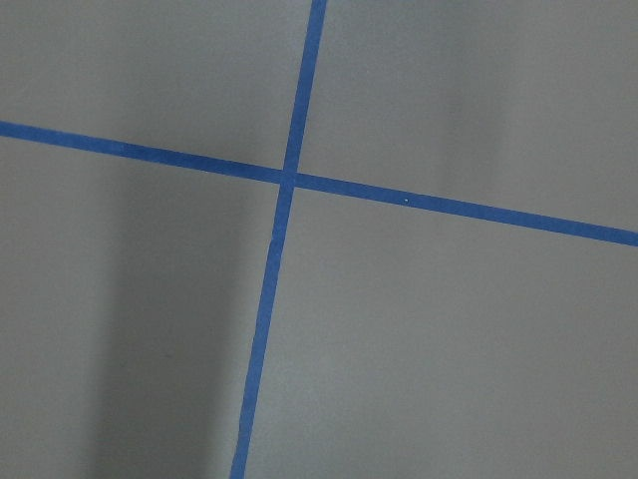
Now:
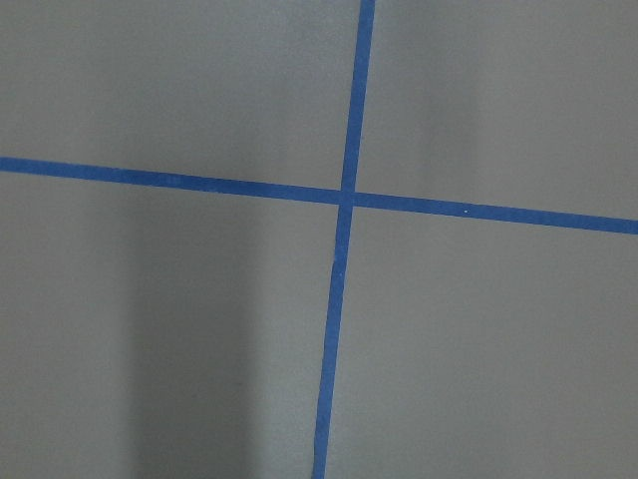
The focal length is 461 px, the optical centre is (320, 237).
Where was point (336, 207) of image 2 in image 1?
[277, 186]
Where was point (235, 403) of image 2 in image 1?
[164, 374]
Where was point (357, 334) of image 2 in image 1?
[290, 315]
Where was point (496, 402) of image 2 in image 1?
[424, 392]
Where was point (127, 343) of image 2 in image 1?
[60, 307]
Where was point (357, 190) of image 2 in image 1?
[299, 170]
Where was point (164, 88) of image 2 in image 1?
[113, 54]
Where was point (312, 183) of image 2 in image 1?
[255, 160]
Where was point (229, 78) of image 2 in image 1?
[178, 49]
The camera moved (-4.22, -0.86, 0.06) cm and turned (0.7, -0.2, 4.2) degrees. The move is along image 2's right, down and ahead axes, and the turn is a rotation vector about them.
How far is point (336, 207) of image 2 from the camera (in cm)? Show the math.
In image 1: (277, 186)
Lens distortion: small
Corrected for the turn = (277, 186) rotated by (-0.7, 0.2, -4.2) degrees = (275, 195)
Parallax in x = 275 - 336 = -61 px
Pixels from centre = 275 - 320 = -45 px
Depth = (focal length * move right - pixels from centre * move ahead) / parallax = (461 * (-4.22) - (-45) * 0.06) / (-61) = (-1945.42 - (-2.7)) / (-61) = -1942.72 / (-61) = 31.8 cm
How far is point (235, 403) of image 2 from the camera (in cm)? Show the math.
In image 1: (164, 374)
Lens distortion: small
Corrected for the turn = (164, 374) rotated by (-0.7, 0.2, -4.2) degrees = (176, 391)
Parallax in x = 176 - 235 = -59 px
Pixels from centre = 176 - 320 = -144 px
Depth = (focal length * move right - pixels from centre * move ahead) / parallax = (461 * (-4.22) - (-144) * 0.06) / (-59) = (-1945.42 - (-8.64)) / (-59) = -1936.78 / (-59) = 32.8 cm
